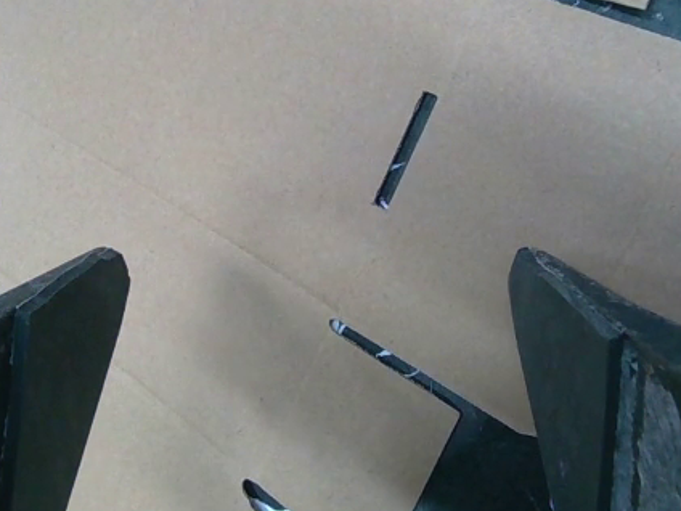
### distance from fingertips to the cardboard located at 222,13?
Roughly 87 millimeters.

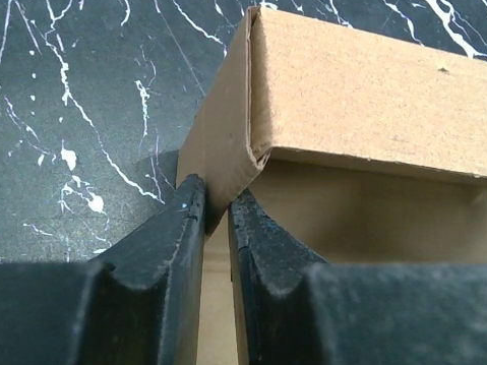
### distance from fingertips to the box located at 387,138?
Roughly 59 millimeters.

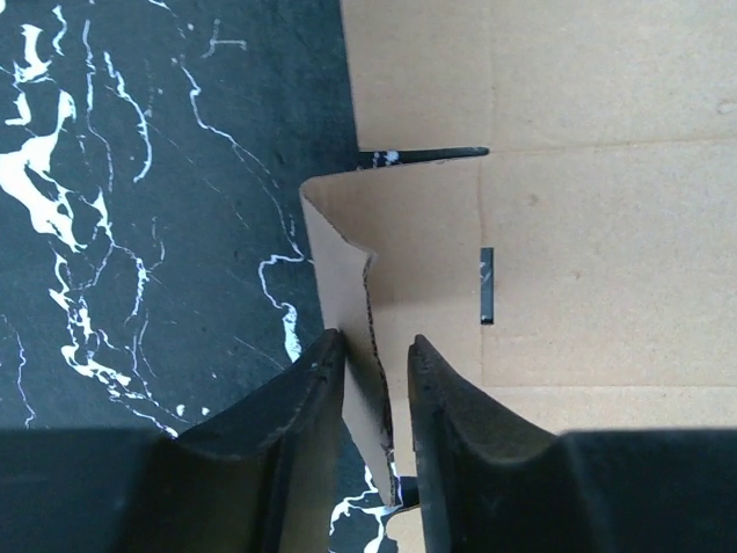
### distance from fingertips to the cardboard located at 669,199?
Roughly 97 millimeters.

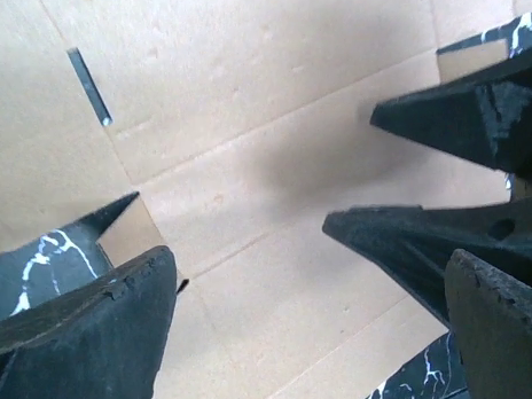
### distance from fingertips to the cardboard located at 249,26?
Roughly 121 millimeters.

